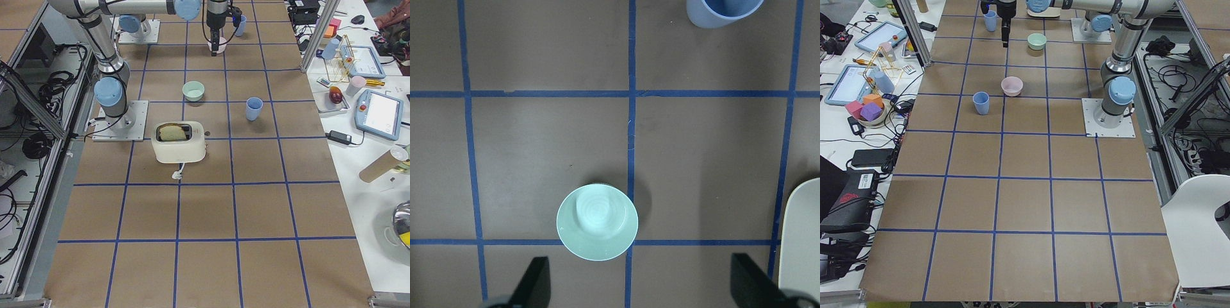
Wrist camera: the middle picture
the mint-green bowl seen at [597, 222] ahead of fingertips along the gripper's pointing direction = 31.3 centimeters
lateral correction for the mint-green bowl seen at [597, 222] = Left
